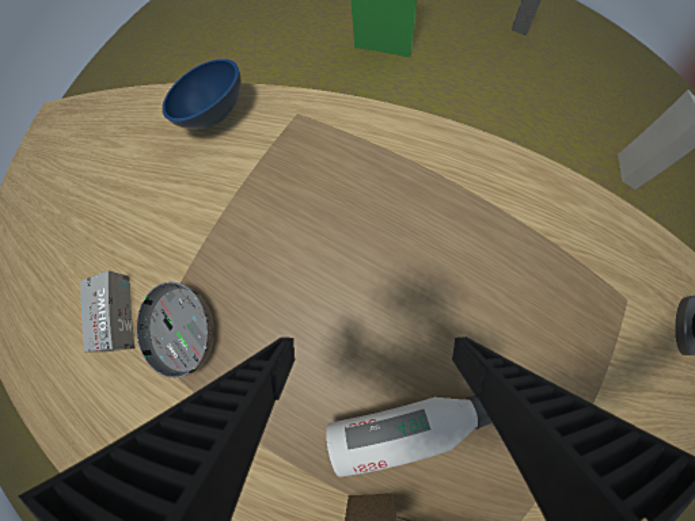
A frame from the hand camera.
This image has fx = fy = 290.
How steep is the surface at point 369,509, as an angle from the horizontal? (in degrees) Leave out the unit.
90
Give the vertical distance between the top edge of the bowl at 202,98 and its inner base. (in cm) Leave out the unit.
5
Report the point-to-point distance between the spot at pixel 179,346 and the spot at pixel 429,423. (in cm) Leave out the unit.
25
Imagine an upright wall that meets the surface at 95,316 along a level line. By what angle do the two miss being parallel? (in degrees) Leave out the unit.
90
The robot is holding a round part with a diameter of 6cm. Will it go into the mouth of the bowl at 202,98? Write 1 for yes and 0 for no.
1
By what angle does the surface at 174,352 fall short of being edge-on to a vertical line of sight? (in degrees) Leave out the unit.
90
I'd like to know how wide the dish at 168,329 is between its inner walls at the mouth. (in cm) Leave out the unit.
9
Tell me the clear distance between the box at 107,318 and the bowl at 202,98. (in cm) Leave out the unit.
19
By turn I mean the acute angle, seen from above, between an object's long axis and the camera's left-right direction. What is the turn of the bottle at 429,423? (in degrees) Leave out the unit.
14
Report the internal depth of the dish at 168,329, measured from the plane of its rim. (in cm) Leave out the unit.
2
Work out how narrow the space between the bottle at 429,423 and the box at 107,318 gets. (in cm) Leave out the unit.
24
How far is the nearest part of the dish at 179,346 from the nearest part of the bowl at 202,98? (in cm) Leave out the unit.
18
